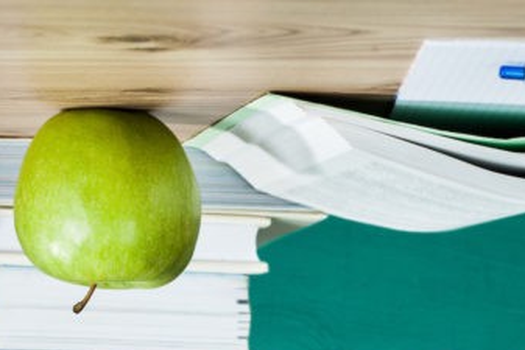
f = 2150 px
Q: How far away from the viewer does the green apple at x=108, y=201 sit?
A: 886 millimetres
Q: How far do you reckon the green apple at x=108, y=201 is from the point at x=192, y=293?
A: 168 millimetres
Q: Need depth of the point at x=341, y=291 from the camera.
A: 1365 millimetres
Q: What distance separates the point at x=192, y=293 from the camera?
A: 1050 millimetres
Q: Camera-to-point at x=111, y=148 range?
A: 896 millimetres
